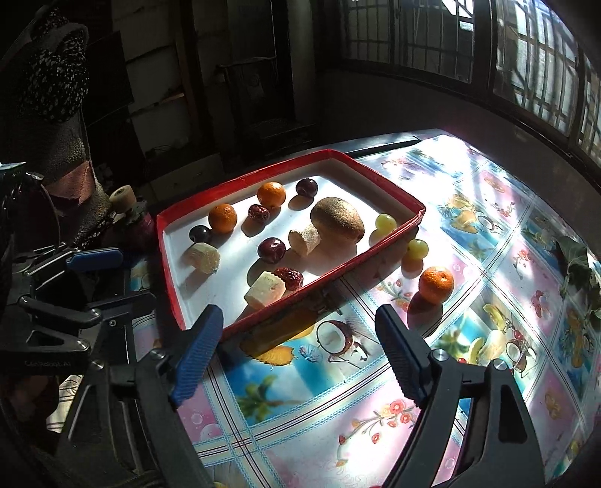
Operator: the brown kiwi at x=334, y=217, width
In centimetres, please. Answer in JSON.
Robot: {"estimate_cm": 5.7}
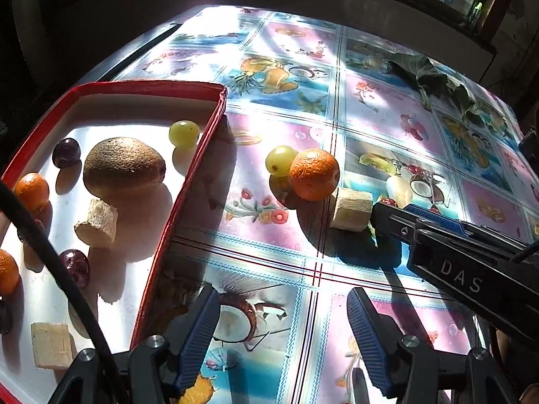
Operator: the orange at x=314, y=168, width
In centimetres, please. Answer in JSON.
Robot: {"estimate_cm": 3.3}
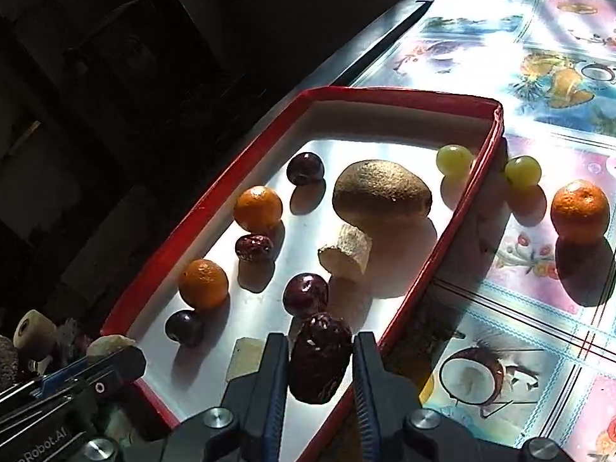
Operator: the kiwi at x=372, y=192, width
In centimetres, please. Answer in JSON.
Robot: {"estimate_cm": 4.1}
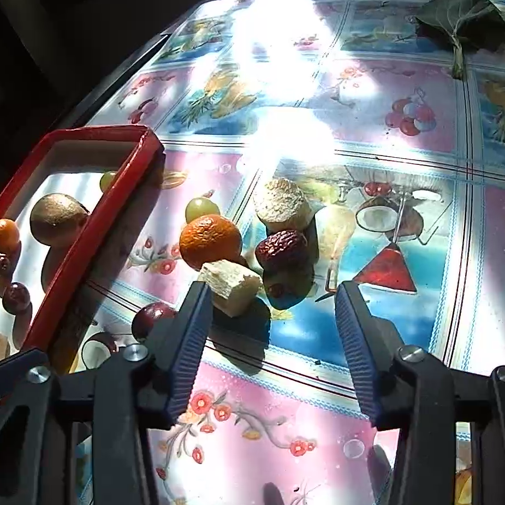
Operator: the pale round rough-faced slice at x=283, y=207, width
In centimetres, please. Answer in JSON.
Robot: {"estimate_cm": 2.9}
